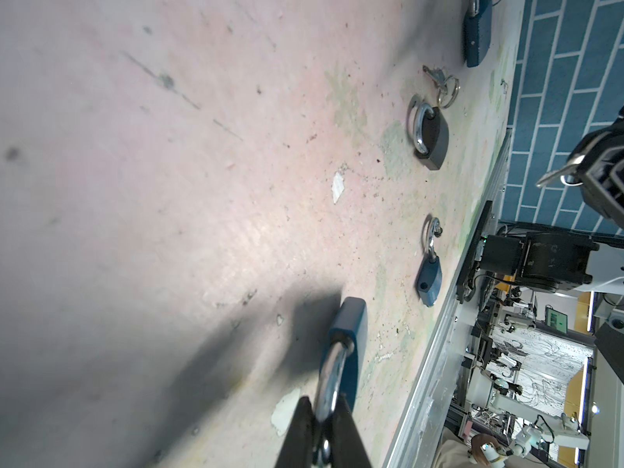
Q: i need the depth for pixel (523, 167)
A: Roughly 65.2 cm
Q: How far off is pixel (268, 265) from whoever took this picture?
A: Roughly 9.6 cm
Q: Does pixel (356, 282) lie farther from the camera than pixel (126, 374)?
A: Yes
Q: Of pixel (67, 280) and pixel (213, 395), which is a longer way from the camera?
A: Pixel (213, 395)
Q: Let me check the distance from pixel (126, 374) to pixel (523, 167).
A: Roughly 84.4 cm
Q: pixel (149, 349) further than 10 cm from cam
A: No
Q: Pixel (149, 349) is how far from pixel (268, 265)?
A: Roughly 4.2 cm
